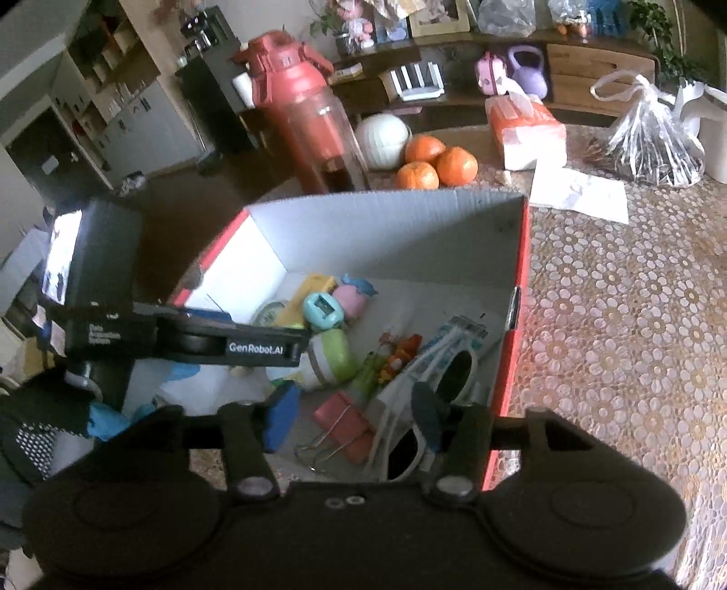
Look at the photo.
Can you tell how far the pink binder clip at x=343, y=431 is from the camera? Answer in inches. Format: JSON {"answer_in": 9.4}
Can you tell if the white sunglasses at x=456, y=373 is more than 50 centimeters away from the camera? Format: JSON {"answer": false}
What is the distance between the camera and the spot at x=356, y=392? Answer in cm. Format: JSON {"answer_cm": 26.5}
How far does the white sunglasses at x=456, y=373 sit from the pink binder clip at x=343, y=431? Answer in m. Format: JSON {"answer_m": 0.093}
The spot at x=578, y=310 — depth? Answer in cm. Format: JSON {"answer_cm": 25.1}
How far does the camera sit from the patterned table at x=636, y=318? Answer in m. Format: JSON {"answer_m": 0.222}
